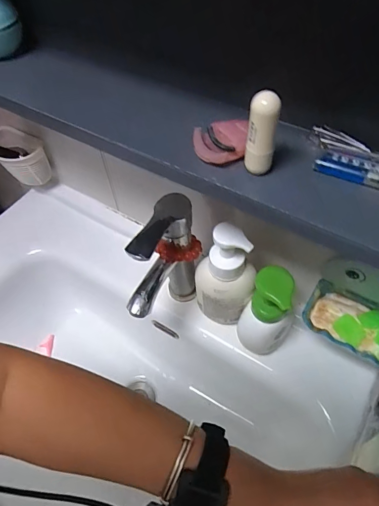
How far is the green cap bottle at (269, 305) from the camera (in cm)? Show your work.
Edge pixels: (286, 269), (252, 353)
Real span ≈ 11.8 cm
Apparent span = sqrt((286 - 252)^2 + (353 - 269)^2) = 91 px
Focal length ≈ 370 px
Distance from the camera = focal length * real span / apparent span = 370 * 11.8 / 91 = 48.0 cm
